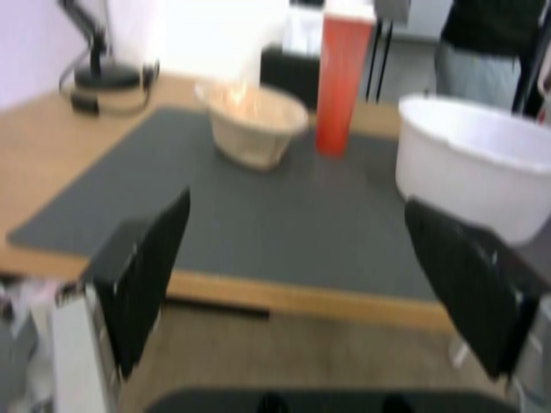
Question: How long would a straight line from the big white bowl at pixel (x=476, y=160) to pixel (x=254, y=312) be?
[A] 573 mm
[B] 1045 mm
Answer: [B]

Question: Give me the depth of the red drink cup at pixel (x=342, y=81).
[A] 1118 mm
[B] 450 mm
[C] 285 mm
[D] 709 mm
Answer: [B]

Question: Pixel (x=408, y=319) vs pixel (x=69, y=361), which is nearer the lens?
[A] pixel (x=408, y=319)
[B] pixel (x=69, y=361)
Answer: [B]

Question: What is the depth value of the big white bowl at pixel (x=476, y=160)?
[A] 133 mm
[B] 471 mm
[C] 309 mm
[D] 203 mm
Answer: [C]

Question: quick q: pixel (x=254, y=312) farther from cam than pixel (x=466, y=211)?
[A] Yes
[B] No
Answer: [A]

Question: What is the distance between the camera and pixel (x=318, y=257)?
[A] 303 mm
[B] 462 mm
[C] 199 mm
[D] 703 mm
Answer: [A]

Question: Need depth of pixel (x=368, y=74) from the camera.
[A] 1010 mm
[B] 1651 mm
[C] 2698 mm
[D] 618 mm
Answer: [C]

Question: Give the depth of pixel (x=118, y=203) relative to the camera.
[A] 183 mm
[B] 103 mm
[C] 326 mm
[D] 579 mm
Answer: [C]

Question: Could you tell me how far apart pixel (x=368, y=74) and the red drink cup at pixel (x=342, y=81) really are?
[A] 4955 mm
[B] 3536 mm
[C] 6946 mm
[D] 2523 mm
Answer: [D]

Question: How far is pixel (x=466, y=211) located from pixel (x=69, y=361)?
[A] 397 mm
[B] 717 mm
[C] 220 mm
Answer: [A]

